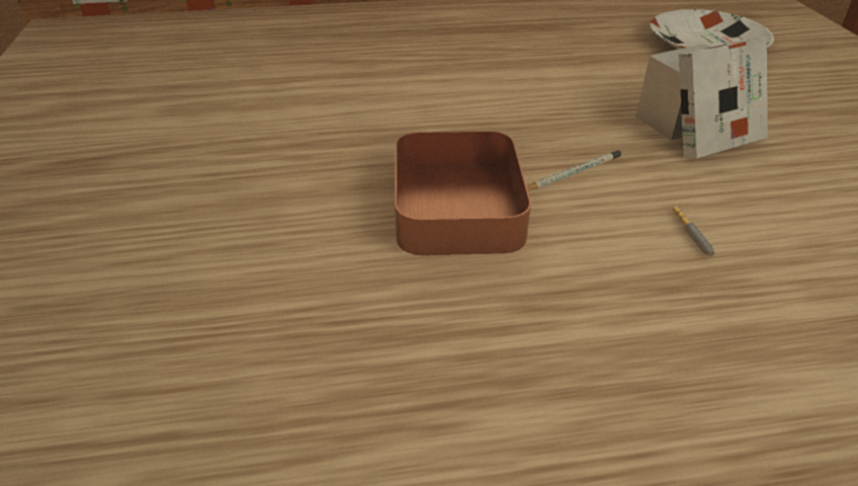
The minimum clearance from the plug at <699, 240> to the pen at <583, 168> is 102 millimetres.
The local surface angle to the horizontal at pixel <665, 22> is 32°.
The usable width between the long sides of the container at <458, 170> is 121 millimetres.
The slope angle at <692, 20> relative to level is 31°.
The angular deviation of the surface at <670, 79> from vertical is 0°.
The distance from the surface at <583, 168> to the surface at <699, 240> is 153 millimetres.
